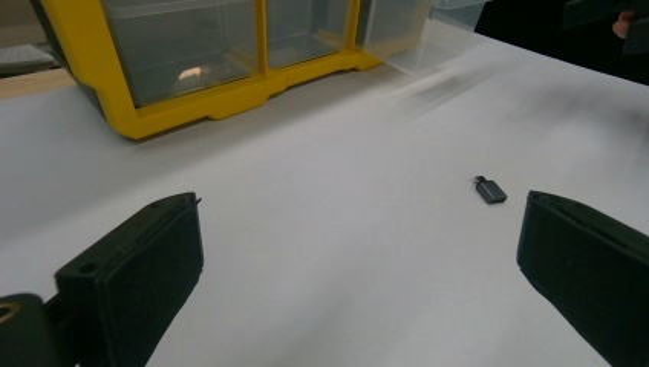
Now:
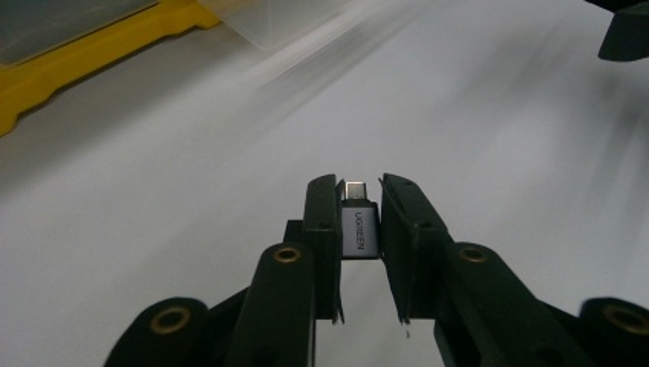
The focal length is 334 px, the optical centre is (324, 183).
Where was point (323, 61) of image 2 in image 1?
[437, 91]
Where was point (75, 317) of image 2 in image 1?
[329, 184]
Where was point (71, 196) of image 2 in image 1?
[307, 134]
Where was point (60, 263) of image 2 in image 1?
[312, 161]
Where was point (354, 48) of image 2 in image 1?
[454, 86]
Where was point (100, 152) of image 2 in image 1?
[317, 118]
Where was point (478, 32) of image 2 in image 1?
[534, 85]
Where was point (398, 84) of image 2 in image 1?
[489, 105]
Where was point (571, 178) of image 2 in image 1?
[624, 156]
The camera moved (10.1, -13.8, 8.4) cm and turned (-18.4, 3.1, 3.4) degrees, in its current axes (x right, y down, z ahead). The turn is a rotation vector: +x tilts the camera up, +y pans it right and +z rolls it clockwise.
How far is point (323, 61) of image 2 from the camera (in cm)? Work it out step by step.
Match in image 1: (437, 91)
Lens distortion: small
Without the rotation = (437, 91) rotated by (18.4, -3.1, -3.4) degrees = (424, -45)
Disparity in y = -45 - 61 = -106 px
Pixels from centre = -45 - 183 = -228 px
Depth = (focal length * move down - pixels from centre * move ahead) / disparity = (334 * (-13.8) - (-228) * 8.4) / (-106) = (-4609.2 - (-1915.2)) / (-106) = -2694 / (-106) = 25.4 cm
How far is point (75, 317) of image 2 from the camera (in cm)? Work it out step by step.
Match in image 1: (329, 184)
Lens distortion: small
Without the rotation = (329, 184) rotated by (18.4, -3.1, -3.4) degrees = (307, 73)
Disparity in y = 73 - 317 = -244 px
Pixels from centre = 73 - 183 = -110 px
Depth = (focal length * move down - pixels from centre * move ahead) / disparity = (334 * (-13.8) - (-110) * 8.4) / (-244) = (-4609.2 - (-924)) / (-244) = -3685.2 / (-244) = 15.1 cm
